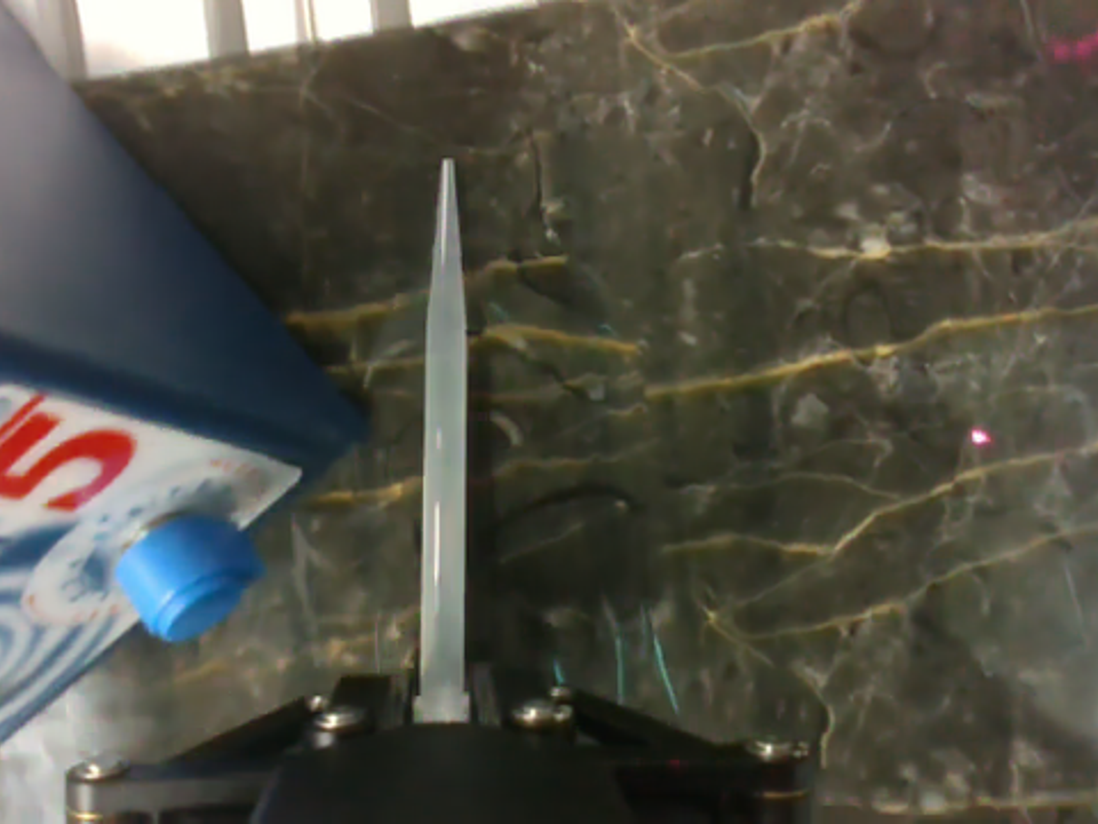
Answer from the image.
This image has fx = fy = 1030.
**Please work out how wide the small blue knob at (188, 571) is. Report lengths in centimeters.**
2.4 centimeters

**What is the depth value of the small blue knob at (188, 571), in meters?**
0.186 meters

